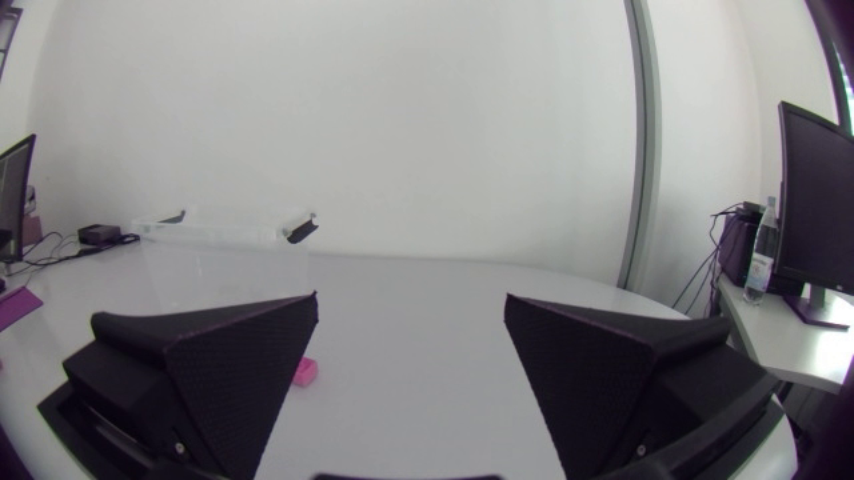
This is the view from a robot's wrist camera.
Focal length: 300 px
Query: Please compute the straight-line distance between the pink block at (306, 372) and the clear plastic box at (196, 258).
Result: approximately 21.4 cm
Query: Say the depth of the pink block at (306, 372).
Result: approximately 30.6 cm
